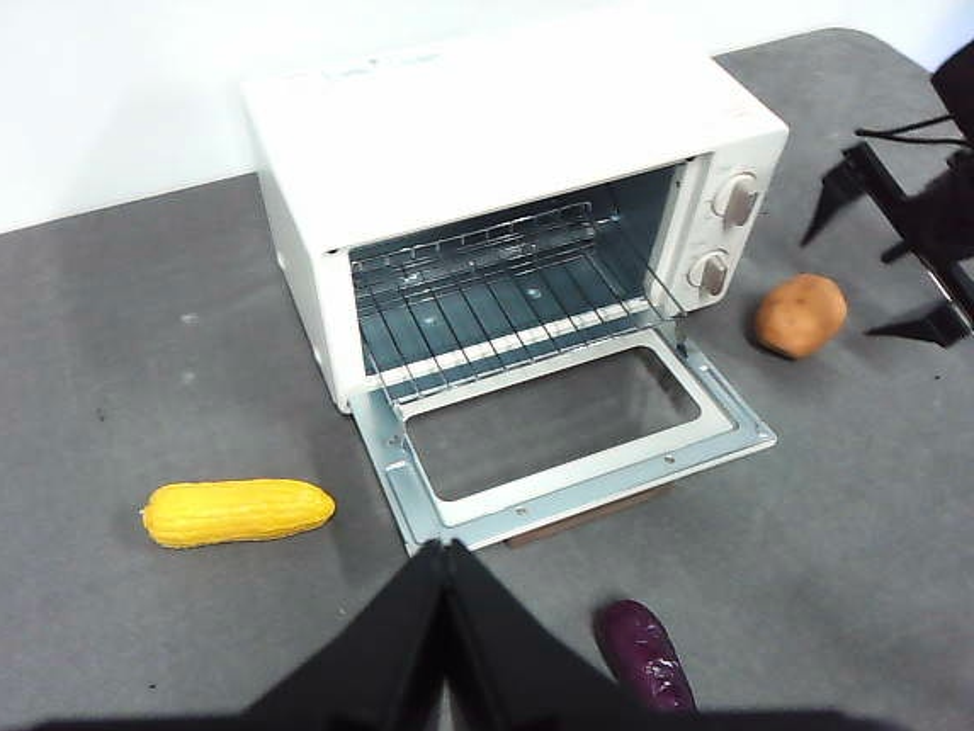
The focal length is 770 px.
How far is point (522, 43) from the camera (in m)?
0.62
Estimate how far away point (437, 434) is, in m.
0.65
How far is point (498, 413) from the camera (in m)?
0.66
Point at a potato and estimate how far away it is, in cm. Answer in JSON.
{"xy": [801, 313], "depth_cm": 65.2}
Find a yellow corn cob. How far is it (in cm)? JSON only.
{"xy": [189, 514], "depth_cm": 55.5}
